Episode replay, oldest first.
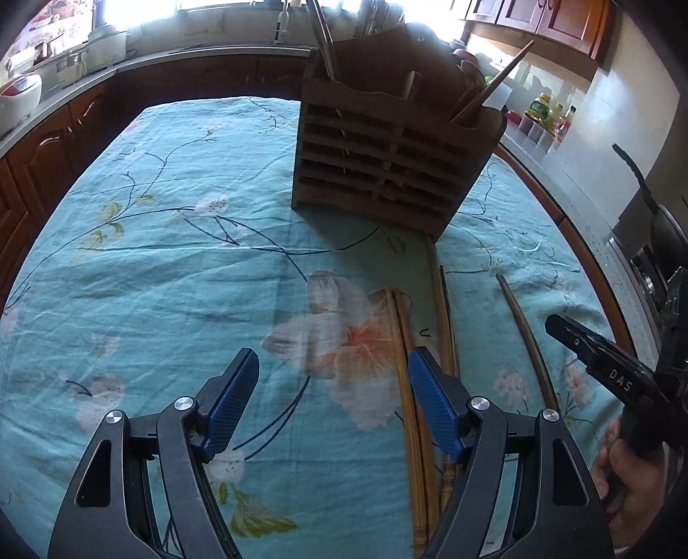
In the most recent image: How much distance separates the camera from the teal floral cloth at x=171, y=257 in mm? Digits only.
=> 169
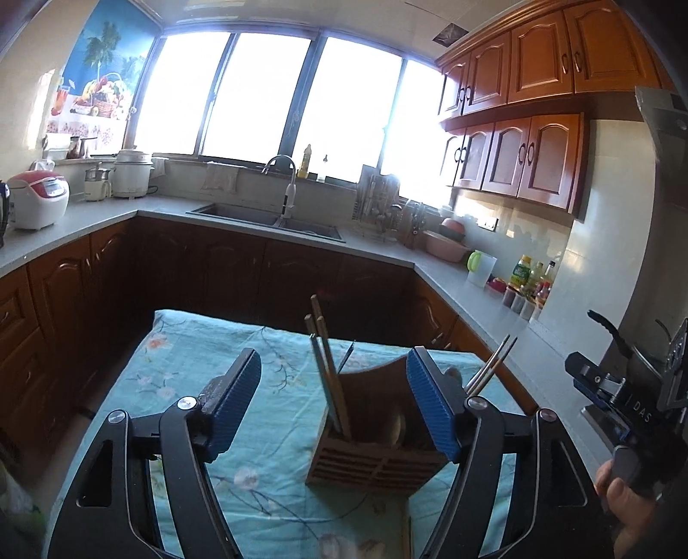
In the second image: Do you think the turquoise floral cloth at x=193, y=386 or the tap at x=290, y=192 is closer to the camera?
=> turquoise floral cloth
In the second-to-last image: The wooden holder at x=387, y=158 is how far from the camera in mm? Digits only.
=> 178
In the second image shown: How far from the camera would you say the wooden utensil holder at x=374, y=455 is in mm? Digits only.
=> 217
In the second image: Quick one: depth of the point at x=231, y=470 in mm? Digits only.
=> 241
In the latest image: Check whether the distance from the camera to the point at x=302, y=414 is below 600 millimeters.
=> yes
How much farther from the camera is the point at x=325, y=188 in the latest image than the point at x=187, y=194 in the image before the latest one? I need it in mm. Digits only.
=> 1379
